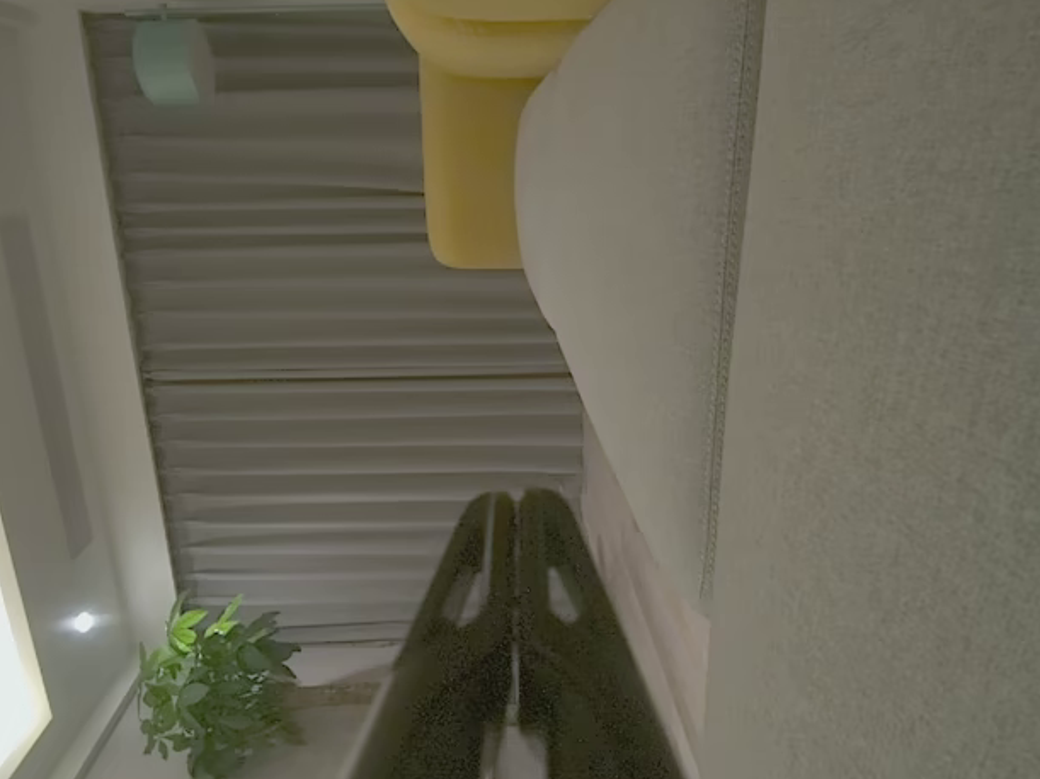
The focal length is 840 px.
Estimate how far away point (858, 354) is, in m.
0.254
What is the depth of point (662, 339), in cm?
64.6
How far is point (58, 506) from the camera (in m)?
3.706
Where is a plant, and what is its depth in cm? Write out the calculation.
Position in the image: (215, 682)
Edge pixels: (147, 742), (279, 641)
Apparent span = sqrt((279 - 147)^2 + (742 - 641)^2) = 166 px
Real span ≈ 68.0 cm
Depth = focal length * real span / apparent span = 840 * 68.0 / 166 = 344.1 cm
